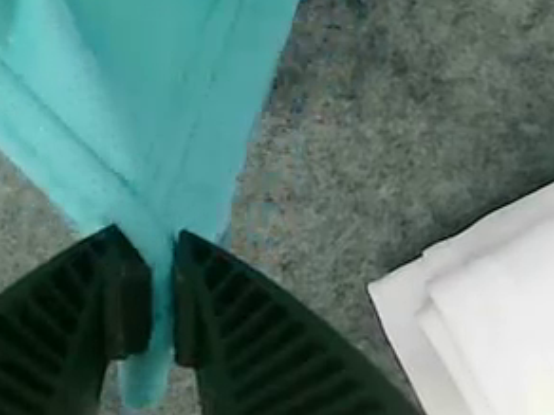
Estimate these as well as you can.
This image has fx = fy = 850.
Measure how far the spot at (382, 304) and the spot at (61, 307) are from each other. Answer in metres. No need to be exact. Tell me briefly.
The straight-line distance between the spot at (382, 304) and the spot at (61, 307) is 0.15 m.
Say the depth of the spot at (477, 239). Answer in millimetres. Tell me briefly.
From the viewpoint of this photo, the spot at (477, 239) is 241 mm away.
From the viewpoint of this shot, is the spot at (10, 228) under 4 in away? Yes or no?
No
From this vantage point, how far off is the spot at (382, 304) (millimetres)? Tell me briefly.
Measured from the camera, the spot at (382, 304) is 249 mm away.
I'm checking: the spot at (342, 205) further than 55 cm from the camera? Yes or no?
No
